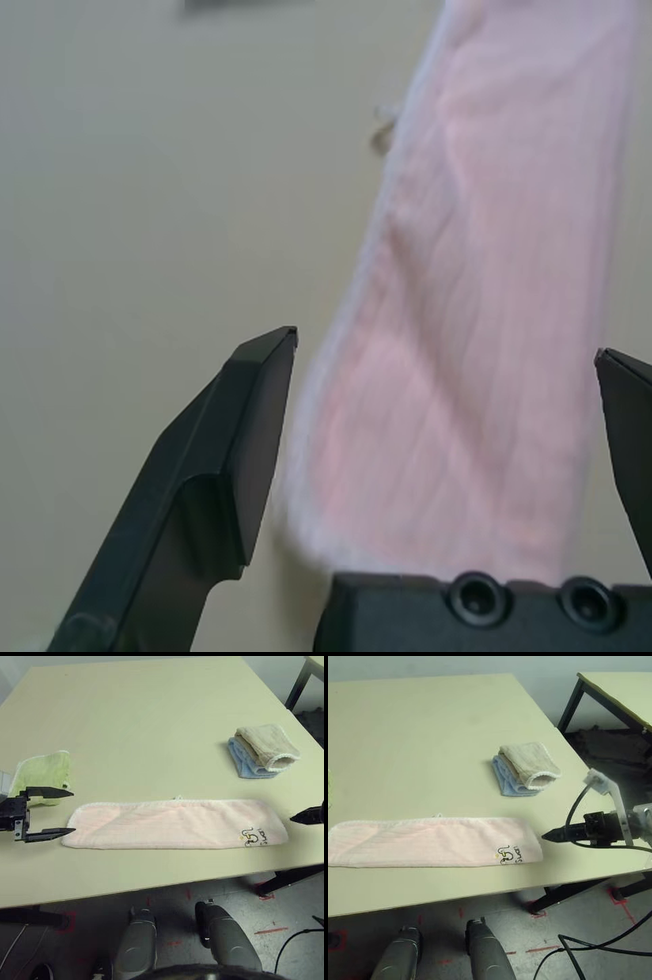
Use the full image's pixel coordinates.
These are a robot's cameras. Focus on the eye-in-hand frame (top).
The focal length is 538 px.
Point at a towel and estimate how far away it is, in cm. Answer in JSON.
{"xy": [496, 272], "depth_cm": 23.1}
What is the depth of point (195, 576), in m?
0.082
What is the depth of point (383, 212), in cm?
24.4
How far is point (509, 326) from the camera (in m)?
0.220
